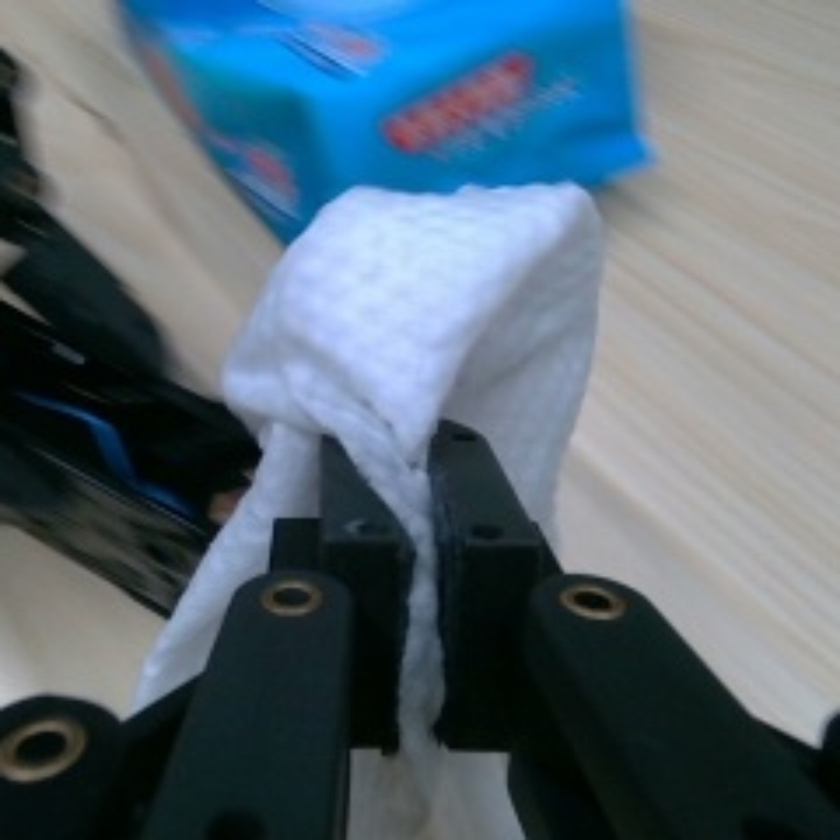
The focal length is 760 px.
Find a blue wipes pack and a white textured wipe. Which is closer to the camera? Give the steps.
Blue wipes pack: at (334, 96), depth ≈ 20.1 cm
White textured wipe: at (421, 320), depth ≈ 9.5 cm
Depths: 9.5 < 20.1
Answer: white textured wipe
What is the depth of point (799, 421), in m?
0.207
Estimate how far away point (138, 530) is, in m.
0.154
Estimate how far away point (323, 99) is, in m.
0.201
